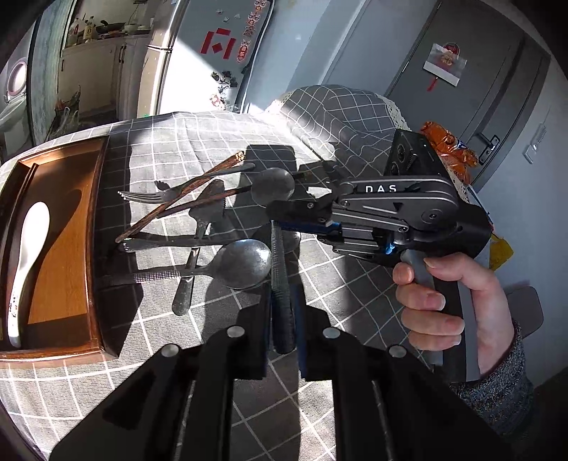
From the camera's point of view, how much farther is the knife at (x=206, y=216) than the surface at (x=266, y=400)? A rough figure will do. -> Around 0.09 metres.
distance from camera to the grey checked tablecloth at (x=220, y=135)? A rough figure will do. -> Around 0.34 metres.
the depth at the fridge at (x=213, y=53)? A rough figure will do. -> Around 0.59 metres.
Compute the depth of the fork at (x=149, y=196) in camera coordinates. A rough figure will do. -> Around 0.20 metres.
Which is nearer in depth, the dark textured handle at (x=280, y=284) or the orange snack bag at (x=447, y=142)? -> The dark textured handle.
